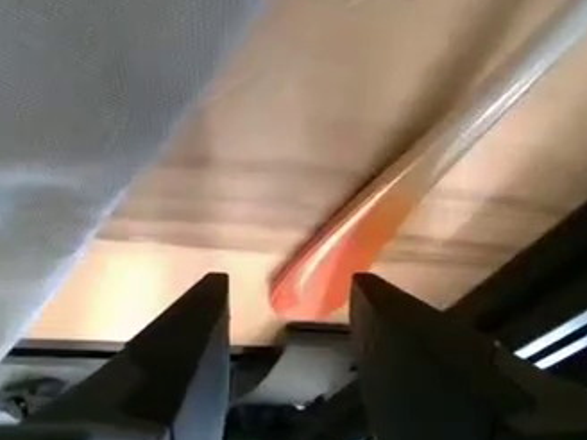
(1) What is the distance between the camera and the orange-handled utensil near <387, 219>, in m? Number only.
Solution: 0.12
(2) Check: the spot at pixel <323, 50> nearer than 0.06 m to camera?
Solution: No
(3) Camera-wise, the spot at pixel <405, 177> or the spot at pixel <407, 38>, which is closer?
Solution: spot at pixel <407, 38>
